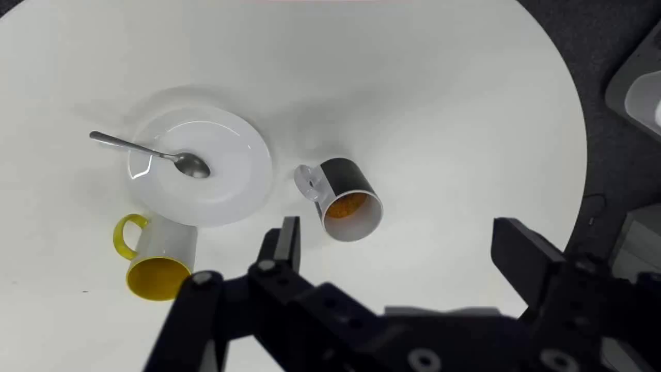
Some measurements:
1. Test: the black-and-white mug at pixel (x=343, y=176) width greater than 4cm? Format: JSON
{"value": true}
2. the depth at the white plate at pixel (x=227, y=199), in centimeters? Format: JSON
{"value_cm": 53.7}
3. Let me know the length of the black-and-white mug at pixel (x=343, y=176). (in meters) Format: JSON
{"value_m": 0.128}
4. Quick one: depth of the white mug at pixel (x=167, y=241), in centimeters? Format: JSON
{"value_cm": 48.3}
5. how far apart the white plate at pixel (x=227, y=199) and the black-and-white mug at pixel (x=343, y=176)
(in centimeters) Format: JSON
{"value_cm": 18.1}
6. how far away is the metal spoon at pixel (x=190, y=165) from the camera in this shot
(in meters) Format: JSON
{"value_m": 0.488}
